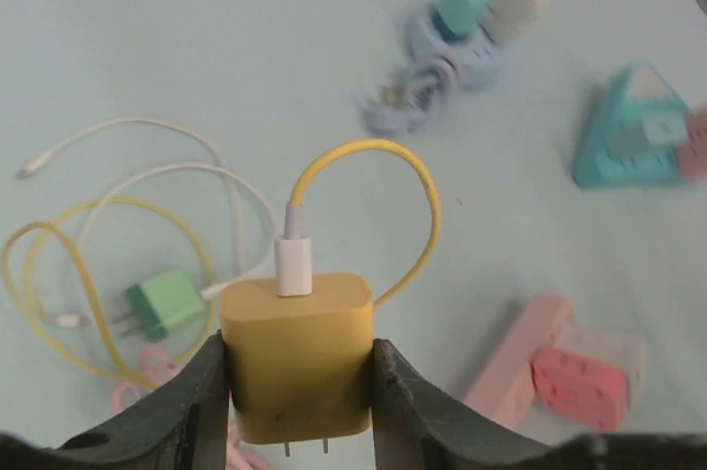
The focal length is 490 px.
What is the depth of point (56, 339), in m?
0.352
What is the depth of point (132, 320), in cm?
36.3
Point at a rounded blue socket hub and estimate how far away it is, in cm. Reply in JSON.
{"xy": [457, 58], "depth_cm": 45.2}
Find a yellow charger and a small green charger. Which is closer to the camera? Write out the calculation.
Yellow charger: pixel (297, 333), depth: about 13.2 cm
Small green charger: pixel (165, 304), depth: about 34.5 cm
Comparison: 13.2 < 34.5
Closer: yellow charger
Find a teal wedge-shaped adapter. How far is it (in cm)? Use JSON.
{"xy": [630, 145], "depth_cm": 42.8}
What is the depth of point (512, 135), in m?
0.480
